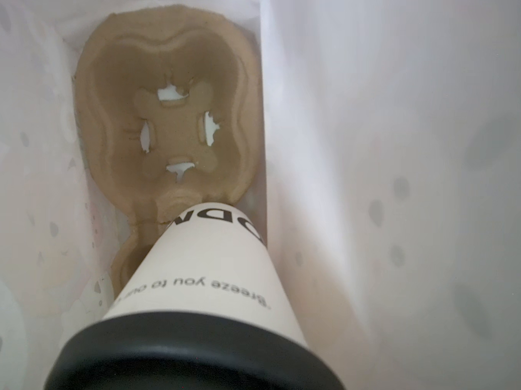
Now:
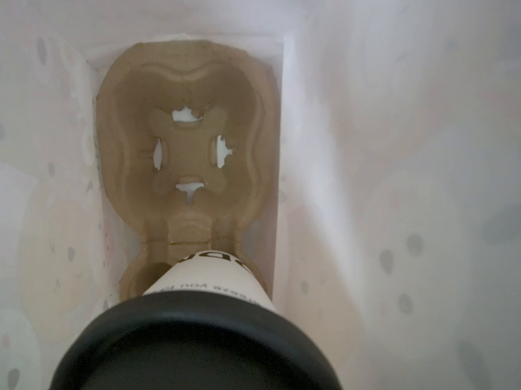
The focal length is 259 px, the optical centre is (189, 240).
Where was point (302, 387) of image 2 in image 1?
on the gripper
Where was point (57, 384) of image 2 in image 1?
on the gripper
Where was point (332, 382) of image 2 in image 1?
on the gripper
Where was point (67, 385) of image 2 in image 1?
on the gripper
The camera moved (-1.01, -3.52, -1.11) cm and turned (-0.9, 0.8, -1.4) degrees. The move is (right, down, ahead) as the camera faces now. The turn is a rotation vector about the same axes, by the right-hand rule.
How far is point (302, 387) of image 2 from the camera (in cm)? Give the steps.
Same point in image 1: it moves with the camera, so can't triangulate
Depth by eye ~ 6.2 cm
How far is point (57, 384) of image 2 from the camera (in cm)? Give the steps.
Same point in image 1: it moves with the camera, so can't triangulate
Depth by eye ~ 6.8 cm
